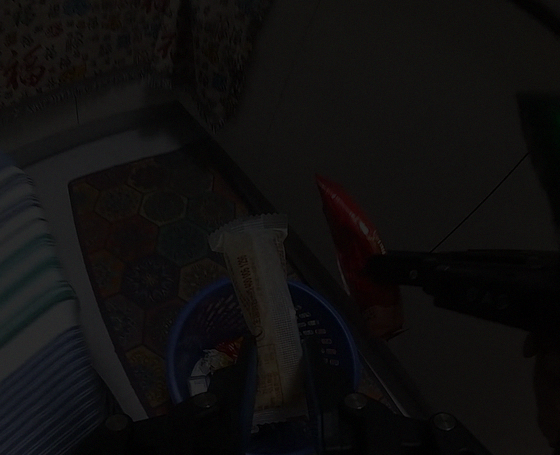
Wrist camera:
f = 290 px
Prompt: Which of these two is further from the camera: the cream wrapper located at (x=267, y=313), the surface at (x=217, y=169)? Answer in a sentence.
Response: I'd go with the surface at (x=217, y=169).

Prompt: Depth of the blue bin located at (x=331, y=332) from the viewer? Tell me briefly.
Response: About 0.399 m.

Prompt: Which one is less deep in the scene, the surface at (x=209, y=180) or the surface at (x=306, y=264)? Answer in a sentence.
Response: The surface at (x=306, y=264) is nearer.

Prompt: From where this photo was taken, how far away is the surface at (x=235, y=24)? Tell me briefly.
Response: 0.517 m from the camera.

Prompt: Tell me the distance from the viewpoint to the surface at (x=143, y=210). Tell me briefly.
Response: 0.704 m or so.

